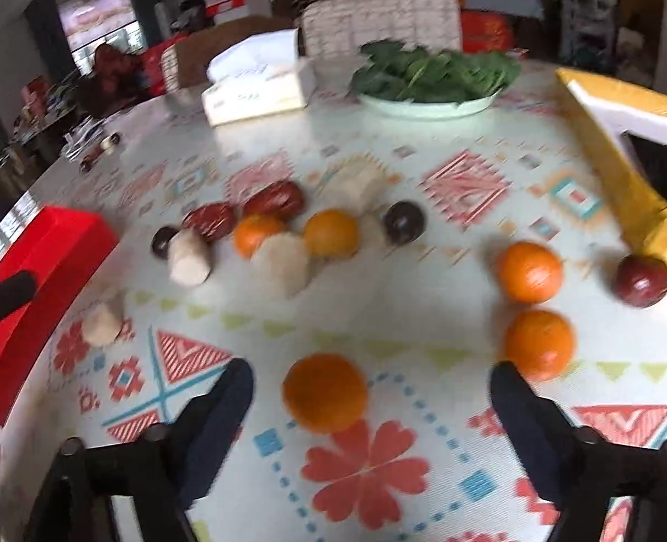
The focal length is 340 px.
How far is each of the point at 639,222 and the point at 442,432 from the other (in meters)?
0.184

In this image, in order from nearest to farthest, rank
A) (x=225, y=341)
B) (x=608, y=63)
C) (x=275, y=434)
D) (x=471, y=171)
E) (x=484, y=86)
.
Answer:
1. (x=275, y=434)
2. (x=225, y=341)
3. (x=471, y=171)
4. (x=484, y=86)
5. (x=608, y=63)

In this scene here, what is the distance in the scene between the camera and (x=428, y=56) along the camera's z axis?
12.44 inches

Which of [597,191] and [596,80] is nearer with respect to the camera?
[597,191]

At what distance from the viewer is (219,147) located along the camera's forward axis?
0.375m

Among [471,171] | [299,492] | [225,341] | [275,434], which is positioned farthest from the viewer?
[471,171]

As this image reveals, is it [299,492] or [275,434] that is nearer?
[299,492]

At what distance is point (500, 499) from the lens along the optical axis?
10.4 centimetres

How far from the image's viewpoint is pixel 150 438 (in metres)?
0.068

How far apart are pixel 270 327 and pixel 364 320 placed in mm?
54

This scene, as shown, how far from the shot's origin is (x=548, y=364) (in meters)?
0.118

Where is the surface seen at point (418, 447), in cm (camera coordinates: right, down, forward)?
(3.5, 7.7, 13.0)

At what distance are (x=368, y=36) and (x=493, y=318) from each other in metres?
0.838

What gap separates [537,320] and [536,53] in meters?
3.833

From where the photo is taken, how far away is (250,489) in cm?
13.0

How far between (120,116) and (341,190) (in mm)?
900

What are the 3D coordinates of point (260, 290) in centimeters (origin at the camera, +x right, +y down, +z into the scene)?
(-4.6, 1.2, 20.9)

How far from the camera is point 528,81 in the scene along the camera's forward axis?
38.1cm

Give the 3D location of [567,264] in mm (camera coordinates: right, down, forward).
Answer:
(143, -4, 172)

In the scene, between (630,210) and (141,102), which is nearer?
(630,210)

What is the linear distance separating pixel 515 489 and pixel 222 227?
0.788 ft

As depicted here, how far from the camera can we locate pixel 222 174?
12.76 inches

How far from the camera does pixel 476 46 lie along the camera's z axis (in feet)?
5.258
